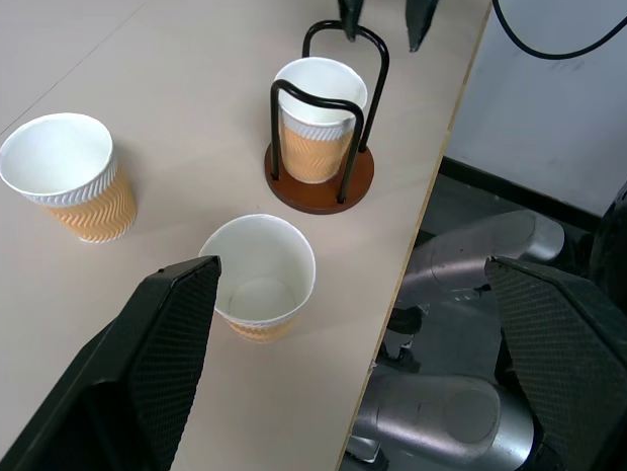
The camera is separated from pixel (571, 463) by 2.8 inches.
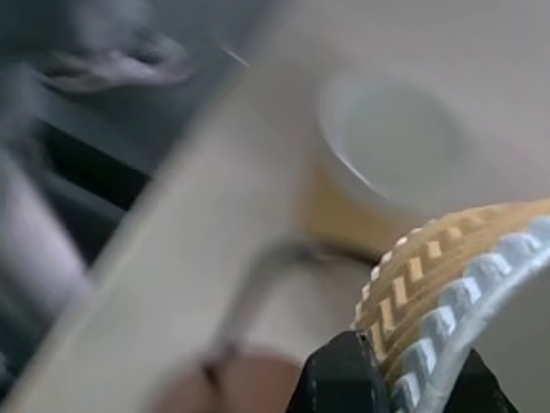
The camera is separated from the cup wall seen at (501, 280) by 2.7 inches.
